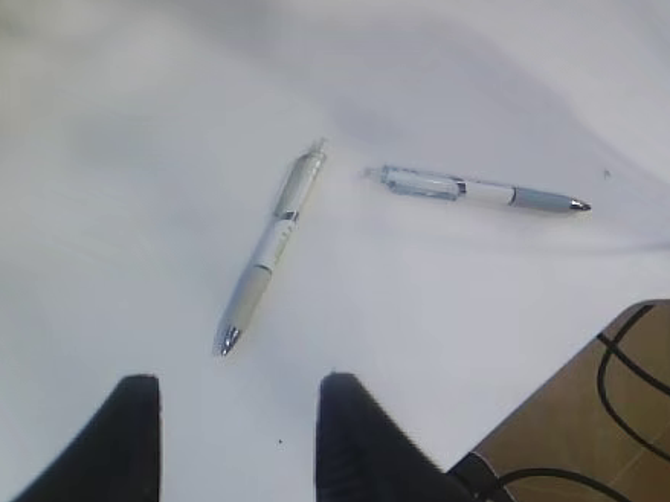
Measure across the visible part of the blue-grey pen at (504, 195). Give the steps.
True size ≈ 14.4 cm
Opposite edges: (369, 176), (589, 208)
Size in pixels = √((589 - 369)² + (208 - 176)²) = 222 px
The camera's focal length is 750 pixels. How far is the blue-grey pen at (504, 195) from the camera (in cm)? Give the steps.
Distance from the camera = focal length × true size / size in pixels = 750 × 14.4 / 222 = 48.6 cm
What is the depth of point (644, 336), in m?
1.250
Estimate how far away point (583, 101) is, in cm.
51.5
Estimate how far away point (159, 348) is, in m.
0.411
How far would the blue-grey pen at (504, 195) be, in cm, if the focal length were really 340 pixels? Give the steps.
Distance from the camera = focal length × true size / size in pixels = 340 × 14.4 / 222 = 22.1 cm
